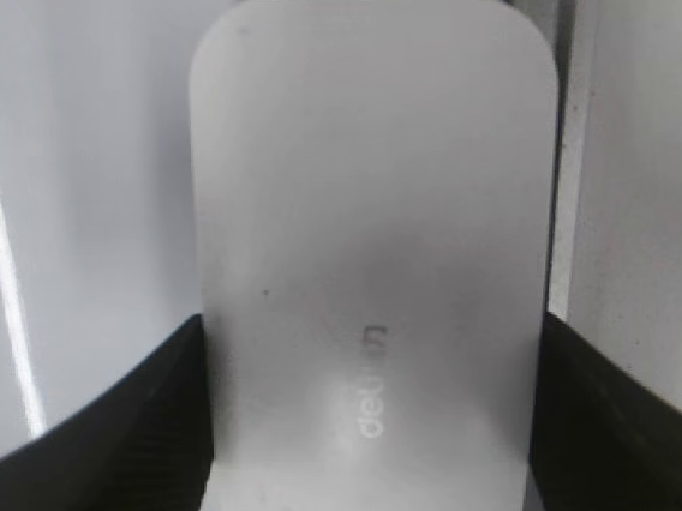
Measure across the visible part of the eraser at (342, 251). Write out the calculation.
Actual span ≈ 6.0 cm
Edge pixels: (198, 251), (546, 251)
Span in the image = 546 − 198 = 348 px
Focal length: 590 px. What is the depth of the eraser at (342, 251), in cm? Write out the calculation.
Distance from the camera = focal length × actual span ÷ span in the image = 590 × 6.0 ÷ 348 = 10.2 cm
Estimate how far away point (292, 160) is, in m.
0.10
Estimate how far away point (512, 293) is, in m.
0.10
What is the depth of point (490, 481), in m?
0.11
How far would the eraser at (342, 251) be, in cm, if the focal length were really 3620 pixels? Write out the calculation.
Distance from the camera = focal length × actual span ÷ span in the image = 3620 × 6.0 ÷ 348 = 62.4 cm
